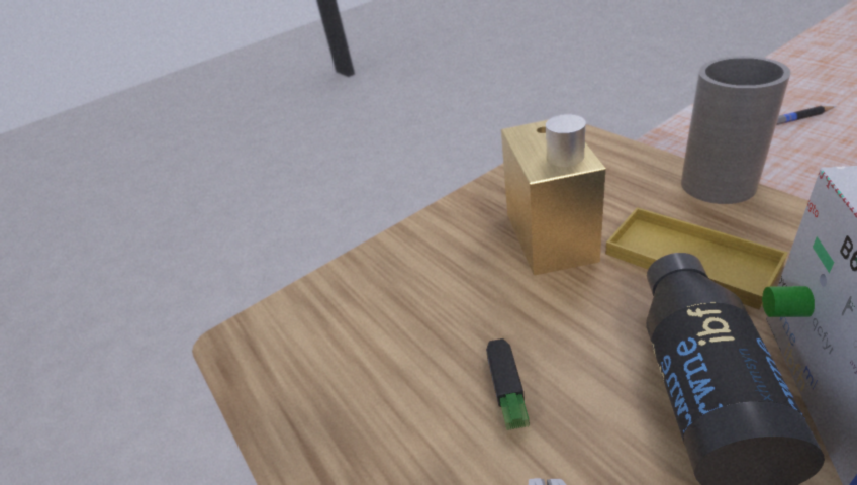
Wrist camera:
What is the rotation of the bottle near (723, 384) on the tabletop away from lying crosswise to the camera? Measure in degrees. 86 degrees
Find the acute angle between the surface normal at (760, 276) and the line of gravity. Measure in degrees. 0 degrees
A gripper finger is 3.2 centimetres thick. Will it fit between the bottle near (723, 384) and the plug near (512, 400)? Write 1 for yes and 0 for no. 1
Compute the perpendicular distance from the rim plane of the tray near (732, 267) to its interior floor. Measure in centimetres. 0.9 centimetres
